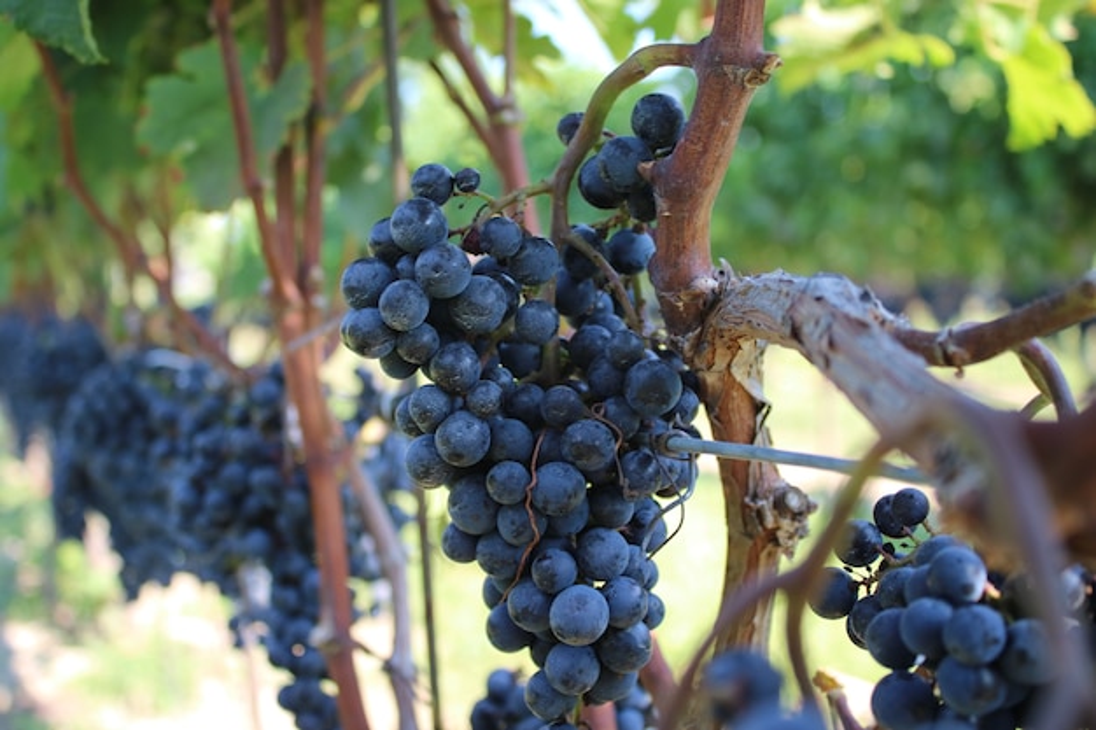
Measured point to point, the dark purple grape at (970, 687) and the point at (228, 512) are 42.7 centimeters apart.
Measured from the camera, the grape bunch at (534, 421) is 43.1 centimeters away.
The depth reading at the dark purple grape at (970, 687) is 35.9 centimeters.
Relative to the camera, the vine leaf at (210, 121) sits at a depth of 71.5 centimeters.
